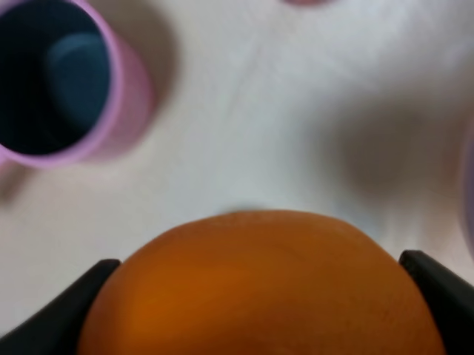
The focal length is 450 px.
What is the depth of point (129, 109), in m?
0.253
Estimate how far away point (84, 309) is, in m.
0.098
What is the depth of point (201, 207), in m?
0.268
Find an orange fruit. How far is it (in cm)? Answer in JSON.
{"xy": [247, 282], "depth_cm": 7.9}
